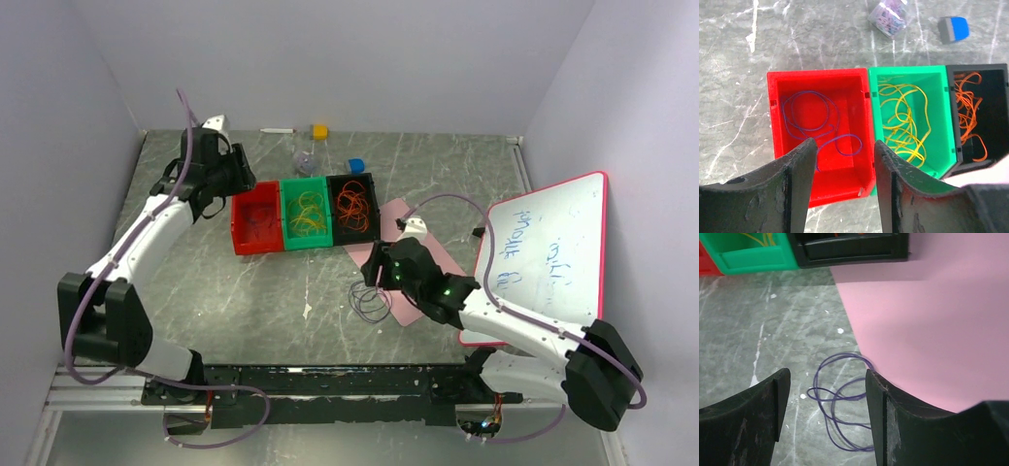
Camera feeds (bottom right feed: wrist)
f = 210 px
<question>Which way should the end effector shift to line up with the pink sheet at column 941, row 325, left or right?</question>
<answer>I'd say right.</answer>
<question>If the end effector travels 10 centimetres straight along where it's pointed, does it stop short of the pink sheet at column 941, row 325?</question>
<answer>no</answer>
